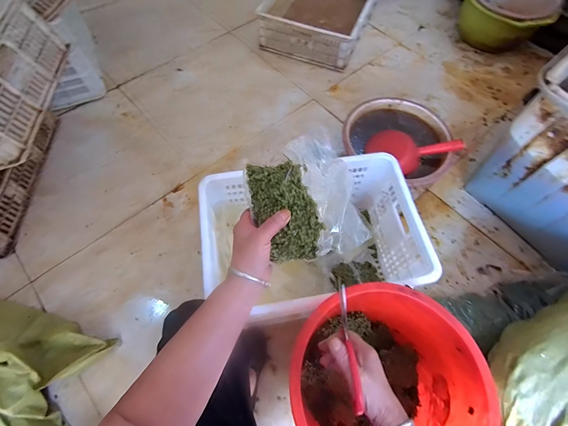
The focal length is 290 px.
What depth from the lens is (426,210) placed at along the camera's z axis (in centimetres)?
105.8

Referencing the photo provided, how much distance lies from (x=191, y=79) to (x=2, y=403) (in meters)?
1.21

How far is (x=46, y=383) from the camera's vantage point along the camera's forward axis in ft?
2.29

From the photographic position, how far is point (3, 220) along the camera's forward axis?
0.90 meters

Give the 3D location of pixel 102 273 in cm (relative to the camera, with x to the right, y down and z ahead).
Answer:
(-55.7, 18.7, 90.4)

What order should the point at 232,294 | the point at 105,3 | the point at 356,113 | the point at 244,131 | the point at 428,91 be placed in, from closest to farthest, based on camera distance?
the point at 232,294
the point at 356,113
the point at 244,131
the point at 428,91
the point at 105,3

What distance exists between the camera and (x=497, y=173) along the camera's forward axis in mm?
913

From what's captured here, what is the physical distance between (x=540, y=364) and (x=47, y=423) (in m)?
1.13

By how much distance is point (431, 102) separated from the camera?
1.29 metres

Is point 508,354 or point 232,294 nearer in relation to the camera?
point 232,294

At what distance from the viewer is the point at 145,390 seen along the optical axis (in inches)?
13.35

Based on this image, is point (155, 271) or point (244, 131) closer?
point (155, 271)

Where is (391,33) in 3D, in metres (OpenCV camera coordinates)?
(0.529, -0.887, 1.453)

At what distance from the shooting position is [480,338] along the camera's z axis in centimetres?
79.5

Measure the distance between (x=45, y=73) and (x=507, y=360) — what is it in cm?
133.1

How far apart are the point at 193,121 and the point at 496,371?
1227 mm

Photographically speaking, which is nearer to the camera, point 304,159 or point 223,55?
point 304,159

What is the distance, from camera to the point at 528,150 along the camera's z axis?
799mm

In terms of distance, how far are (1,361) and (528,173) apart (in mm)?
1402

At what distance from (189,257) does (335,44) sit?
1.06 m

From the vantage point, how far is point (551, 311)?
0.70 metres

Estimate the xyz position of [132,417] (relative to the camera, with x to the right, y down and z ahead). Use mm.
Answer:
(-168, 227, 327)

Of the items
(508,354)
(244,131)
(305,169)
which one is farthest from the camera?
(244,131)
